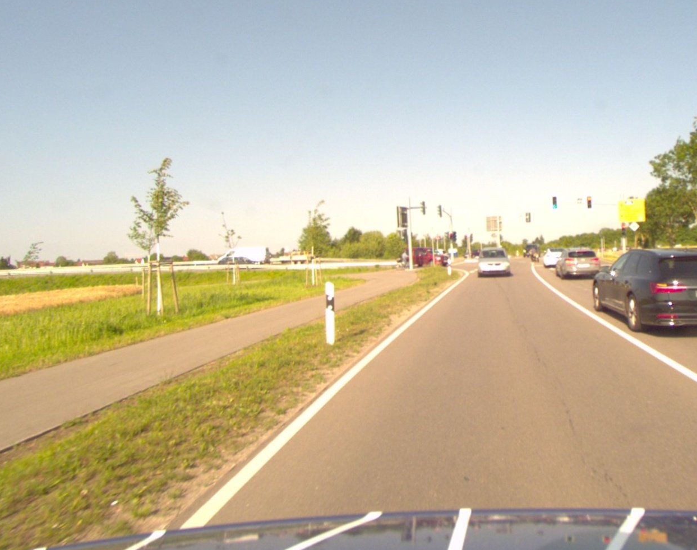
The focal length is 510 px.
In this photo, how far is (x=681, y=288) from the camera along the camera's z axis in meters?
6.46

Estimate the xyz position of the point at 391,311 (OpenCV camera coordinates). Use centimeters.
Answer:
(130, 100, 1420)

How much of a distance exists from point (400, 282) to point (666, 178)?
35.3 meters

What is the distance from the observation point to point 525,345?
26.8 ft

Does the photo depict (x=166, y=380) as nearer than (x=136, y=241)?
Yes

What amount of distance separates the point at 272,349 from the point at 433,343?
303cm

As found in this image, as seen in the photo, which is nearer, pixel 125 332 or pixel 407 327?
pixel 407 327

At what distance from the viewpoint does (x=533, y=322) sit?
10.6 meters

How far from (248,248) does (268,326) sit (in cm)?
5255

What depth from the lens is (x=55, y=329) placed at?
15.3 m

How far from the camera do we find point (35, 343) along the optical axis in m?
13.2

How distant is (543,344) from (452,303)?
724 cm

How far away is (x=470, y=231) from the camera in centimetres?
5464

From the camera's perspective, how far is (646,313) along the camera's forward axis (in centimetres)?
727

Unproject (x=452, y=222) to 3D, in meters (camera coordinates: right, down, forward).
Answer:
(11.95, -5.93, 56.10)

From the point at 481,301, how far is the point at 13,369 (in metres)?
11.0

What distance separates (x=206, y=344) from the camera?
478 inches

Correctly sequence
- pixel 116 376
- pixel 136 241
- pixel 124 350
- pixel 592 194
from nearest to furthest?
pixel 116 376, pixel 124 350, pixel 136 241, pixel 592 194

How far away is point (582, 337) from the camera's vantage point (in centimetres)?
846

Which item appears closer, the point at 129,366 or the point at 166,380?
the point at 166,380

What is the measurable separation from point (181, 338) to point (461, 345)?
748 centimetres

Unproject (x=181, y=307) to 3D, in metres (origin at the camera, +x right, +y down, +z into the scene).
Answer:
(-5.35, 1.08, 19.34)

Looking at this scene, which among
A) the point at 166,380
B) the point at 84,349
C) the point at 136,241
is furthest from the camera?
the point at 136,241
